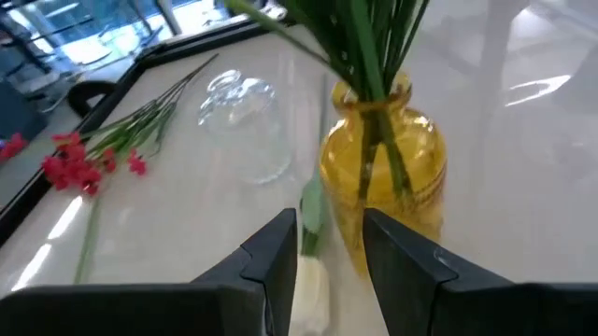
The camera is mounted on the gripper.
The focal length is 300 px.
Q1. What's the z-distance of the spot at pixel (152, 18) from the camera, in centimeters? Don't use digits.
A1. Three hundred seventy-six centimetres.

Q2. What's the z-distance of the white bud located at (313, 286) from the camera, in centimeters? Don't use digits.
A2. Twenty-one centimetres.

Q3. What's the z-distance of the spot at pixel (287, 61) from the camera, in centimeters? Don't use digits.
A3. Forty-nine centimetres.

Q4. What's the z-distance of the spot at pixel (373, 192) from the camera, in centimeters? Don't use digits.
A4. Fifteen centimetres.

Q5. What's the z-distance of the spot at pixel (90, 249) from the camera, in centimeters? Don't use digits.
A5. Thirty centimetres.

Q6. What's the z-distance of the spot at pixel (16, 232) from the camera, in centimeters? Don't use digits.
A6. Thirty-five centimetres.

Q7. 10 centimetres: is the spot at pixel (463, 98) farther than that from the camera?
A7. Yes.

